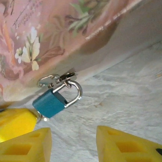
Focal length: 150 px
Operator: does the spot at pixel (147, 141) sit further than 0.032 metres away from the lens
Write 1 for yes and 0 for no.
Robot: 1
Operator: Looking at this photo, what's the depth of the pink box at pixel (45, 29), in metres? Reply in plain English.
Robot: From where the picture was taken, the pink box at pixel (45, 29) is about 0.099 metres away.
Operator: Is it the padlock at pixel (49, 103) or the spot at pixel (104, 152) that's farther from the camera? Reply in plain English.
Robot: Comparing how far the padlock at pixel (49, 103) and the spot at pixel (104, 152) are from the camera, the farther is the padlock at pixel (49, 103).
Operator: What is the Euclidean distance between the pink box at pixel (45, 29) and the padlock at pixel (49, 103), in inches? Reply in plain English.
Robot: Measured point to point, the pink box at pixel (45, 29) and the padlock at pixel (49, 103) are 2.6 inches apart.
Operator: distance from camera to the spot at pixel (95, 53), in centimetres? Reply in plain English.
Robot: The spot at pixel (95, 53) appears at a camera distance of 10.3 centimetres.
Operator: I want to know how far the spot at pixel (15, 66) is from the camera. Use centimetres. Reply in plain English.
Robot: The spot at pixel (15, 66) sits 12.5 centimetres from the camera.
